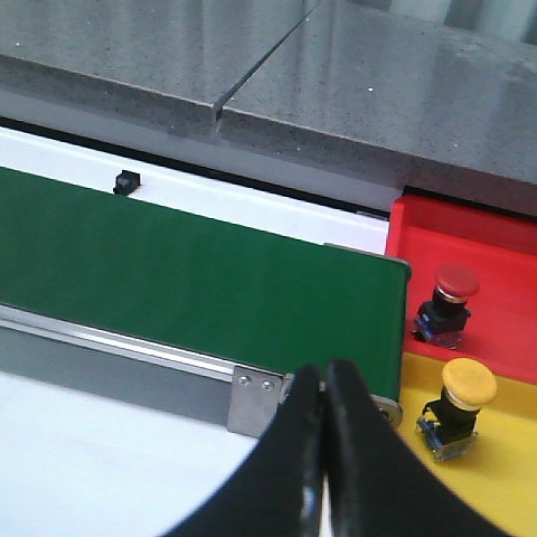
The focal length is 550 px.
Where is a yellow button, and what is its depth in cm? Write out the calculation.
Pixel: (468, 380)
Opposite edges: (457, 358), (481, 405)
Size in the image = √((481 - 457)² + (405 - 358)²) = 53 px
Physical size ≈ 3.6 cm
Depth = focal length × physical size / size in the image = 550 × 3.6 / 53 = 37.4 cm
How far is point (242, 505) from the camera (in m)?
0.067
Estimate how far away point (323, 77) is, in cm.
72.3
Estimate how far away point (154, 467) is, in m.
0.370
